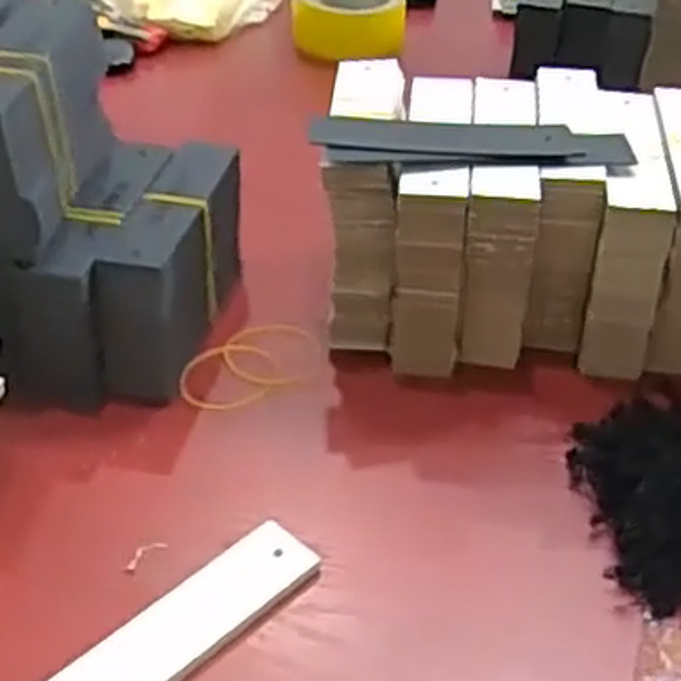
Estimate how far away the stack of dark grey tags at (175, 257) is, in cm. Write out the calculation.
Opposite edges: (171, 151), (169, 401)
True span ~ 13.3 cm
Span in the image = sqrt((171 - 169)**2 + (401 - 151)**2) = 250 px
Focal length ~ 1060 px
Distance from the camera = focal length * true span / span in the image = 1060 * 13.3 / 250 = 56.4 cm
